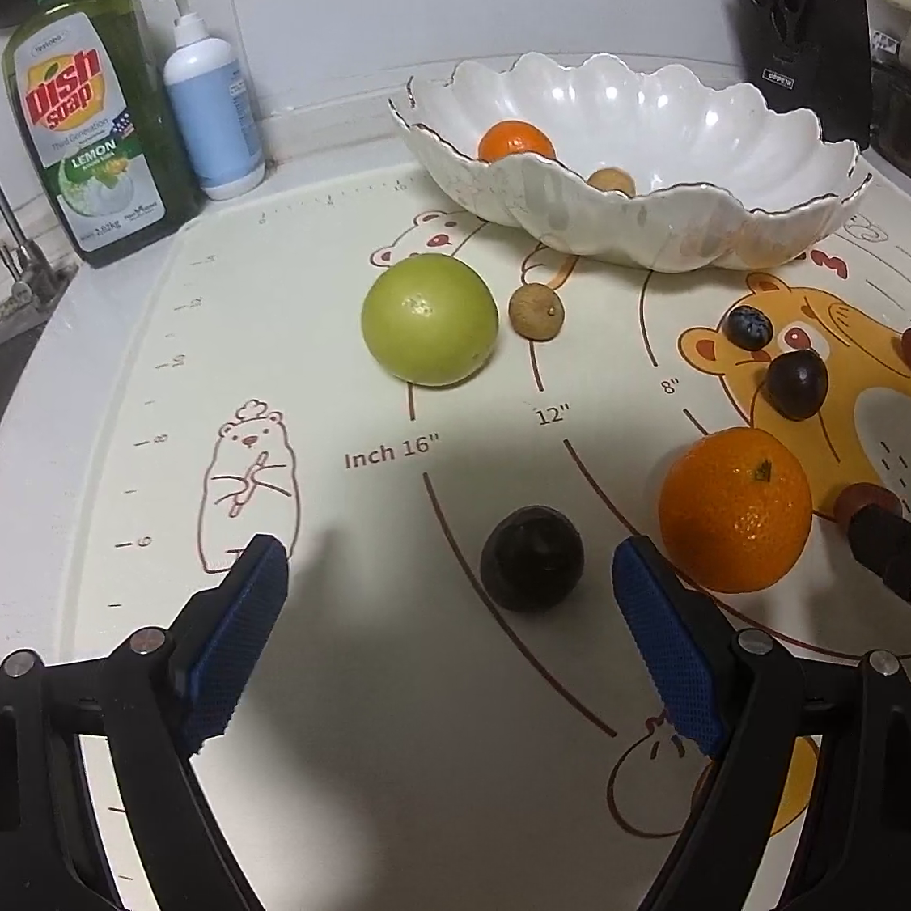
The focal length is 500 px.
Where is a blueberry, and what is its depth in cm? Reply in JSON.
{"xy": [748, 328], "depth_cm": 18.1}
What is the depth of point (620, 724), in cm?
10.7
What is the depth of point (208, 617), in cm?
7.8
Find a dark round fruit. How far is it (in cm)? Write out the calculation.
Location: (533, 554)
Opposite edges: (480, 558), (583, 558)
Span in the image = 583 - 480 = 103 px
Real span: about 2.7 cm
Distance from the camera = focal length * real span / span in the image = 500 * 2.7 / 103 = 13.1 cm
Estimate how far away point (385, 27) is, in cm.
33.4
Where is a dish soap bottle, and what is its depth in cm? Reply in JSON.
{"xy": [92, 112], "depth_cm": 22.6}
